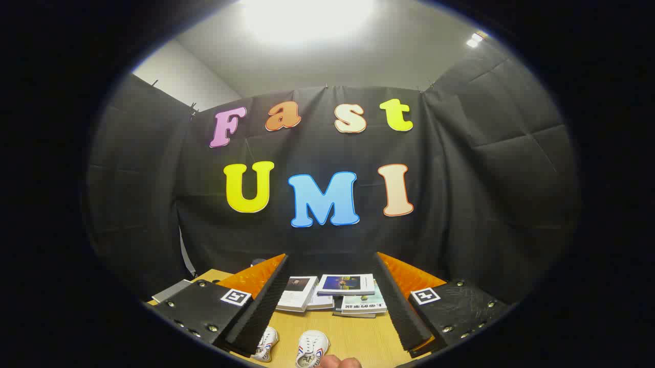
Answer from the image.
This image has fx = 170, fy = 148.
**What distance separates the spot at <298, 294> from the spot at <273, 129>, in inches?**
Looks like 41.5 in.

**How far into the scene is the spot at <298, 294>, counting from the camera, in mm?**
Roughly 549 mm.

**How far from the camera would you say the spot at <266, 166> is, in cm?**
Estimated at 92.6 cm.

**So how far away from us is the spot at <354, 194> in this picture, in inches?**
Depth: 34.4 in.

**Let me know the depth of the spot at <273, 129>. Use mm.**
Close to 967 mm.

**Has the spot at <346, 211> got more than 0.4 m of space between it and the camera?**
Yes.

